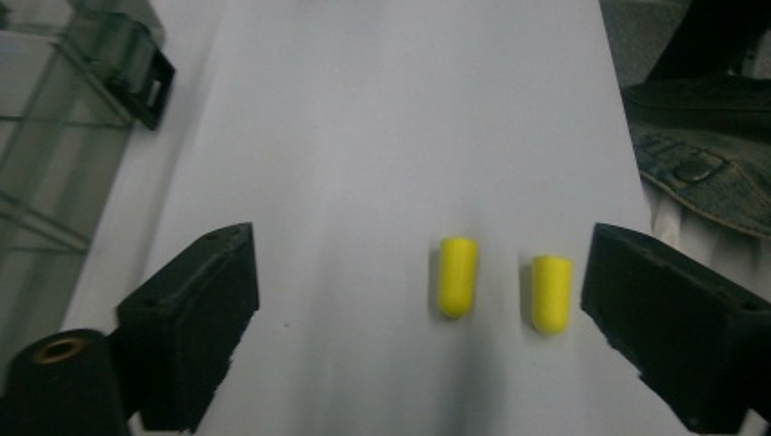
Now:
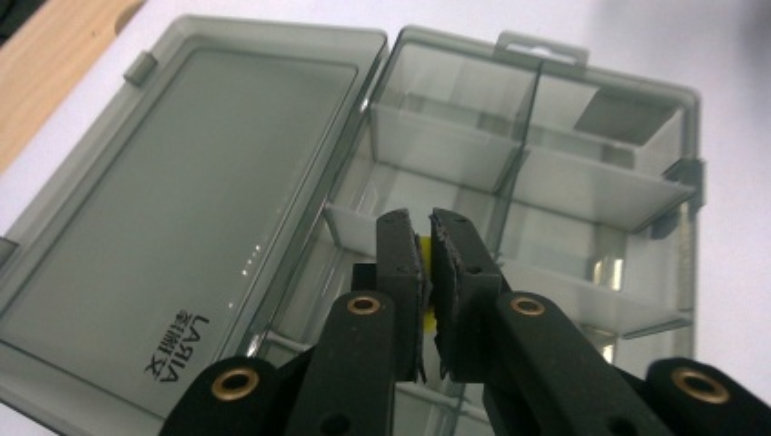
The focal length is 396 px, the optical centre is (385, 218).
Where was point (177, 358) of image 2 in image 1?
out of view
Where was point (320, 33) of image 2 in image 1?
out of view
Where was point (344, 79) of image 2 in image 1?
out of view
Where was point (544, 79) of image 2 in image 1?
out of view
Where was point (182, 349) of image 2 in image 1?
out of view
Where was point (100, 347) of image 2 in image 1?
out of view
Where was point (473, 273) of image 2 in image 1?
on the gripper
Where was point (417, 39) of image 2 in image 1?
out of view
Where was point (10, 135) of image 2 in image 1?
out of view
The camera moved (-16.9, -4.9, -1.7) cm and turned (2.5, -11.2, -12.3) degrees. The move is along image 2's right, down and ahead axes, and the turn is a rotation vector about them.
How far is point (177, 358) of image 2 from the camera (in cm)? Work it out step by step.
In image 1: out of view, so can't triangulate
Depth ≈ 14.8 cm
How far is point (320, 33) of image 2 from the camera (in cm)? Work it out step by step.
In image 1: out of view, so can't triangulate
Depth ≈ 20.8 cm
